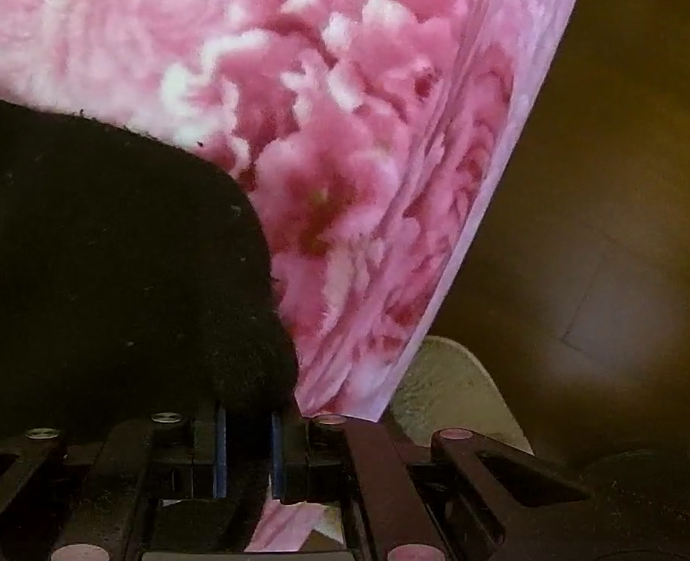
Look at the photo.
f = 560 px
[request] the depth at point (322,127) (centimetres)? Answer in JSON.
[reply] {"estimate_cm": 21.1}
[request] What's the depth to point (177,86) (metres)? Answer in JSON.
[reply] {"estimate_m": 0.220}
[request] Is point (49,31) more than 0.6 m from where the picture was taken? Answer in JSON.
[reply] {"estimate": false}
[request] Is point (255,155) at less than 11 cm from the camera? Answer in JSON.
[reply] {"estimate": false}
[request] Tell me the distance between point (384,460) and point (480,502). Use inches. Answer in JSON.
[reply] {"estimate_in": 0.7}
